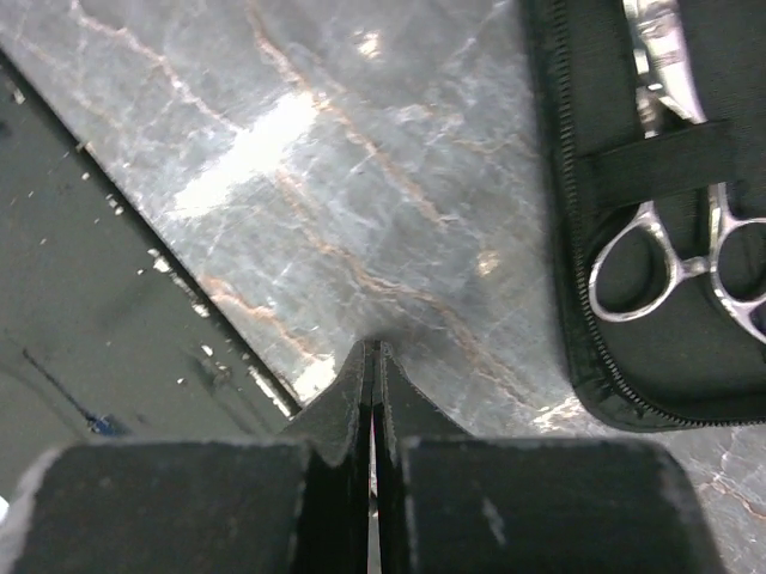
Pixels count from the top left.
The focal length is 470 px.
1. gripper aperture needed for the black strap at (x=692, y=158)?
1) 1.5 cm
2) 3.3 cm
1)
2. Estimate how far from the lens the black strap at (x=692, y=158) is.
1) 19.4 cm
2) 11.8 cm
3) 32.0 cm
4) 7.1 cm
2)
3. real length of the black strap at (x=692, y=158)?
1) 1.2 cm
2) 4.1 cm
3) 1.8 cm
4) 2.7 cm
2)
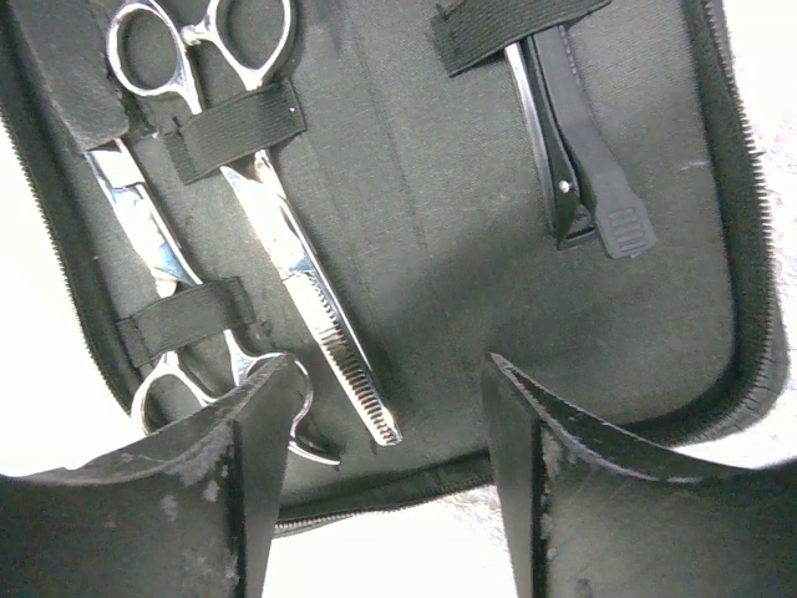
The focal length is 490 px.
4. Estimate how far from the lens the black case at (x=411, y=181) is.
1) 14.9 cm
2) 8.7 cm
1)
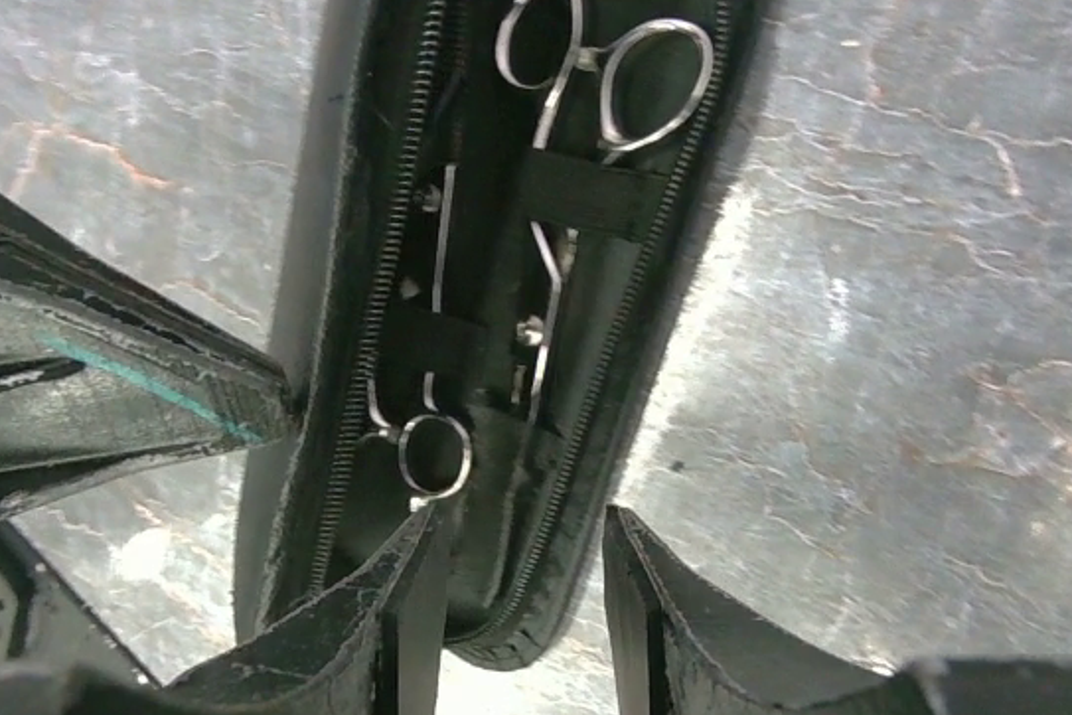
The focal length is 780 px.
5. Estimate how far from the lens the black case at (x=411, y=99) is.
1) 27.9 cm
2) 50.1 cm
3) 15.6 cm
3)
